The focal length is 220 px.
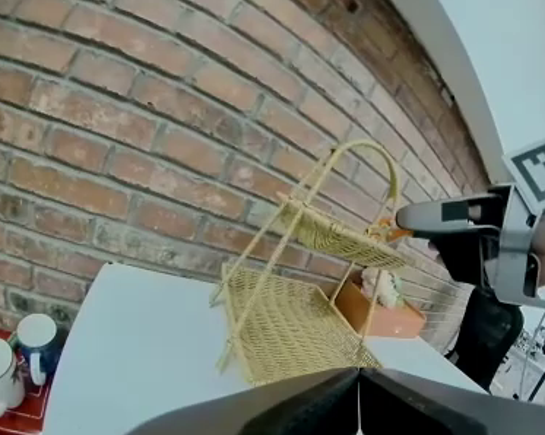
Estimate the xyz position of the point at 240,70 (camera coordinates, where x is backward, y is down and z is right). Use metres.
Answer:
(-0.362, -0.242, -0.066)

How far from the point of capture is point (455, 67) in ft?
1.195

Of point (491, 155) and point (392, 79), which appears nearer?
point (392, 79)

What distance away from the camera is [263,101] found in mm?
388

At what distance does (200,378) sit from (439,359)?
1.965ft

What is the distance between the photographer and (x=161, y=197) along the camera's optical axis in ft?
1.259

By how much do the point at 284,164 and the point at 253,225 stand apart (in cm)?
13.0

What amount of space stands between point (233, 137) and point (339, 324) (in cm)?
38.4

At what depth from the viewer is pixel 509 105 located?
0.392m

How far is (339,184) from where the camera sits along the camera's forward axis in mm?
480

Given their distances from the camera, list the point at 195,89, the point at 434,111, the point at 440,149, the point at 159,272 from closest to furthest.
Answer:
the point at 195,89 < the point at 159,272 < the point at 434,111 < the point at 440,149

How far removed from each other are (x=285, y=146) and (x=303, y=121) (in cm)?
5.8

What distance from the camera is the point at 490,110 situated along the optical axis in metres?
0.374

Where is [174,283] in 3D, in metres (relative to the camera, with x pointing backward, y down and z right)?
(-0.397, 0.111, -0.180)

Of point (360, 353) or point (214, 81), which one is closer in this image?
point (360, 353)

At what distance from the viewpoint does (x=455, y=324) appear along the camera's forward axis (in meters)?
1.078

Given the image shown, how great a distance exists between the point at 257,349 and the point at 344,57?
0.539 meters

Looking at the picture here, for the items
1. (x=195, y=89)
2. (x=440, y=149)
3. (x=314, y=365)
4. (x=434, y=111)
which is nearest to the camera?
(x=314, y=365)

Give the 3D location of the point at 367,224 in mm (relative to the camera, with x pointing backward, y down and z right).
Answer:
(-535, 12, 241)

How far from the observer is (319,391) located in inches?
2.61

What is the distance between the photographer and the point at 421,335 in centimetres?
89.2

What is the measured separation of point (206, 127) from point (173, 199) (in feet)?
0.416

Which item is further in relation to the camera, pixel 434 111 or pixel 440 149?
pixel 440 149
